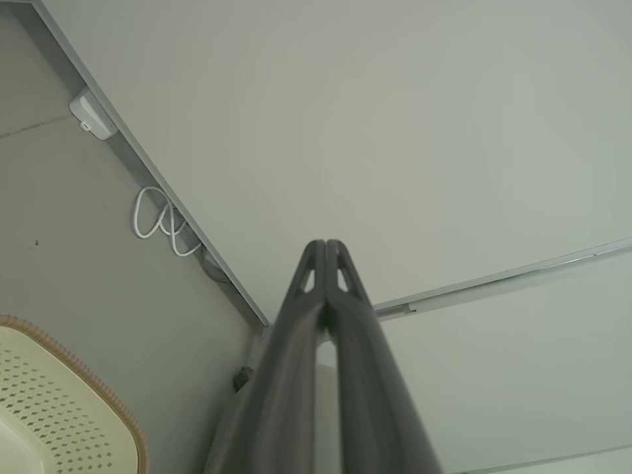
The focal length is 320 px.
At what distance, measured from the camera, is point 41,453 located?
1.413 ft

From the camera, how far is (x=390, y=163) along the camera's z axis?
0.683 metres

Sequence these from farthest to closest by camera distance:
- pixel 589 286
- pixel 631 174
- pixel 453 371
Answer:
pixel 453 371 > pixel 589 286 > pixel 631 174

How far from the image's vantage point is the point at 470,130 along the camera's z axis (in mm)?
630

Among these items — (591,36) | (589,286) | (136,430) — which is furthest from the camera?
(589,286)

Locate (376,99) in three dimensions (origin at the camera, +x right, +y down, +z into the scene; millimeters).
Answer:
(119, -269, 613)

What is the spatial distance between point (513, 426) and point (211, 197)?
140.8 centimetres

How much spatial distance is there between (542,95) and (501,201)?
234 mm

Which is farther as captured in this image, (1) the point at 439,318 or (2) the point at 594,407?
(2) the point at 594,407

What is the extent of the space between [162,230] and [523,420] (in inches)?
56.56

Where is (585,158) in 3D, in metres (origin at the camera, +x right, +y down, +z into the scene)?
(0.578, -0.167, 0.639)

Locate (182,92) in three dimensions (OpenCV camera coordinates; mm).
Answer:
(-262, -286, 634)

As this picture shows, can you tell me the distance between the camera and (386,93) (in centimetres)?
60.5

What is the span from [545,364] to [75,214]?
1.339 metres

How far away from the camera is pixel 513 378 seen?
1055 millimetres

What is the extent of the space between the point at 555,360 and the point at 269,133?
111.4 cm

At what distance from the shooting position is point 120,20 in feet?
1.870

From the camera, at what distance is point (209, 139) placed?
26.90 inches

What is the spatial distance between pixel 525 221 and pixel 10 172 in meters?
1.013

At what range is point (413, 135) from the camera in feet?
2.118

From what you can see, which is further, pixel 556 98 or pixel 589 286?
pixel 589 286

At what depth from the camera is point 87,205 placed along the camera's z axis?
2.080 ft

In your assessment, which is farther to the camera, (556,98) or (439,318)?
(439,318)
